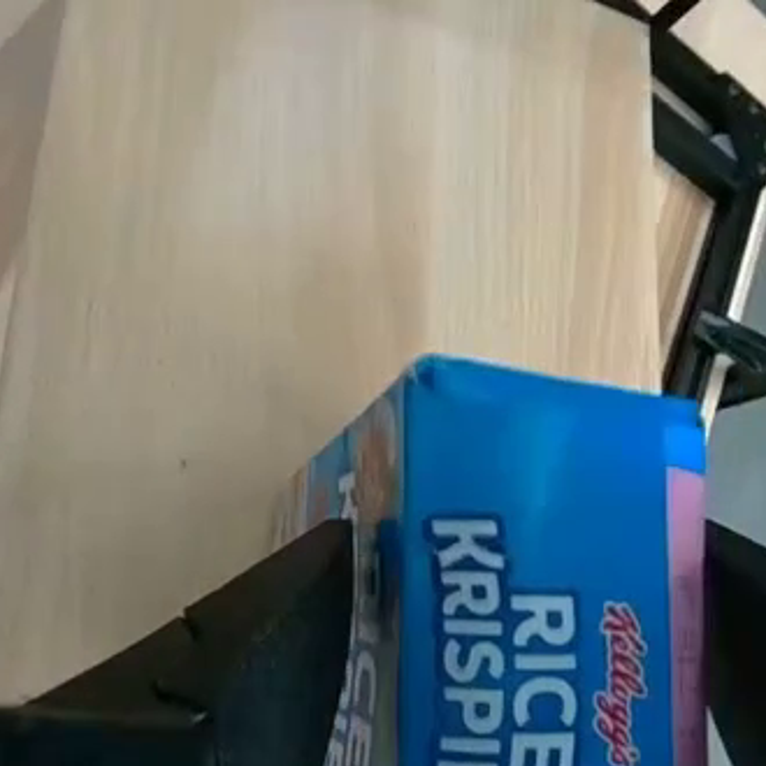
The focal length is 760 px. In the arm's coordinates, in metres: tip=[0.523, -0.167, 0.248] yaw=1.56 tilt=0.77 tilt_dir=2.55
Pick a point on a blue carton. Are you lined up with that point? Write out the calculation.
Blue carton: pixel (553, 579)
Spot straight below the gripper: (523, 548)
Gap right in the image: about -0.011 m (measured parallel to the ground, though from here the point appears right of the landing spot)
Gap up in the image: about -0.006 m
Image right, in the arm's axes = (cos(yaw), sin(yaw)) = (cos(1.56), sin(1.56)) = (0.011, 1.000)
Image up, in the arm's axes = (-sin(yaw), cos(yaw)) = (-1.000, 0.011)
Move = gap right * image right + gap up * image up = -0.011 * (0.011, 1.000) + (-0.006) * (-1.000, 0.011) = (0.006, -0.011) m
Goal = tip + move = (0.523, -0.167) + (0.006, -0.011) = (0.529, -0.178) m
Length of the move = sqrt(0.006^2 + (-0.011)^2) = 0.013 m
Lined up (within 0.02 m)? 0.013 < 0.02, so yes
